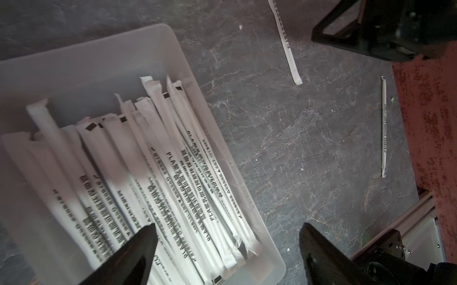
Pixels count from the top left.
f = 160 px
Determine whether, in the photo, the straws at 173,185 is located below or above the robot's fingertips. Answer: Above
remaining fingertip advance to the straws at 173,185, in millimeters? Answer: 91 millimeters
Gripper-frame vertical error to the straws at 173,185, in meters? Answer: Down 0.047 meters
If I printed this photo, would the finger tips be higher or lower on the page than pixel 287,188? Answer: Lower
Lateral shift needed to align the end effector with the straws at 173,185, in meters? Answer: Left 0.066 meters
